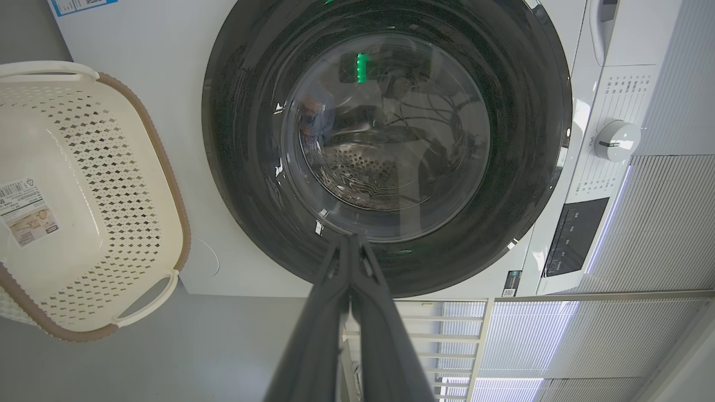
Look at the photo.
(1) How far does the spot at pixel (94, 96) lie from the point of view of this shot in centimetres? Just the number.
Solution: 31.9
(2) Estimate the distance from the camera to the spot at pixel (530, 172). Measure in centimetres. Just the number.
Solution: 33.0
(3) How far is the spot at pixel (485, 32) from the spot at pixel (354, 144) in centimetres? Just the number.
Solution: 20.8
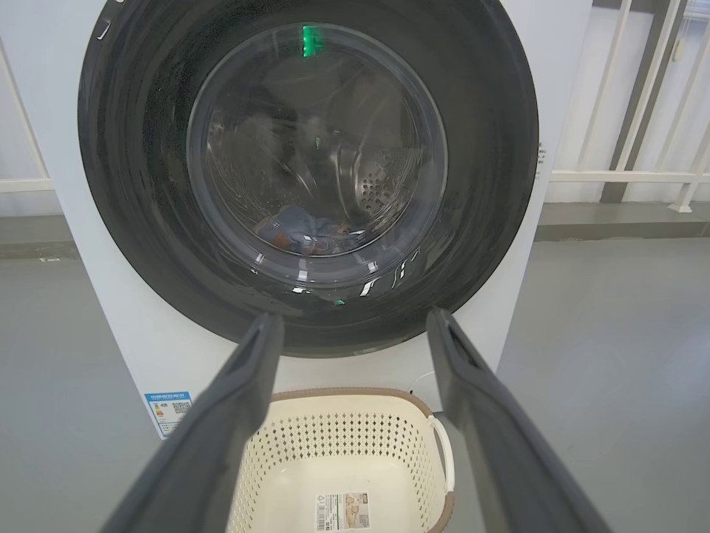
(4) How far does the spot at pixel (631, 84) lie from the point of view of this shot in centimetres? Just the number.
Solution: 121.8
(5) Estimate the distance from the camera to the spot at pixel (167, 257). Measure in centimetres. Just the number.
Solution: 40.1
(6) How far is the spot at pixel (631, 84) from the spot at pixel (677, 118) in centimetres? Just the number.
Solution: 23.4
